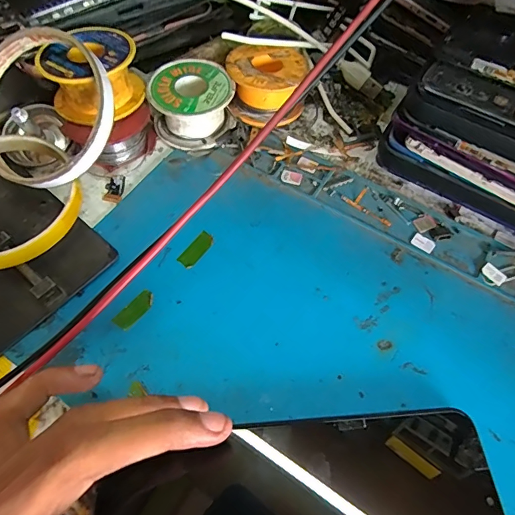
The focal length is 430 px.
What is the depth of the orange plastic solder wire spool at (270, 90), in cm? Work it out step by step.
Opposite edges: (224, 67), (310, 67)
True size ≈ 5.7 cm
Size in the image = 310 − 224 = 86 px
Depth = focal length × true size / size in the image = 430 × 5.7 / 86 = 28.5 cm
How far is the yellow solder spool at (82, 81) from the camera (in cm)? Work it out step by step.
Opposite edges: (40, 74), (136, 75)
True size ≈ 5.6 cm
Size in the image = √((136 − 40)² + (75 − 74)²) = 96 px
Depth = focal length × true size / size in the image = 430 × 5.6 / 96 = 25.1 cm
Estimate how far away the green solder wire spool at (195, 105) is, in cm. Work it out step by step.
Opposite edges: (190, 58), (190, 150)
True size ≈ 5.9 cm
Size in the image = 150 − 58 = 92 px
Depth = focal length × true size / size in the image = 430 × 5.9 / 92 = 27.6 cm
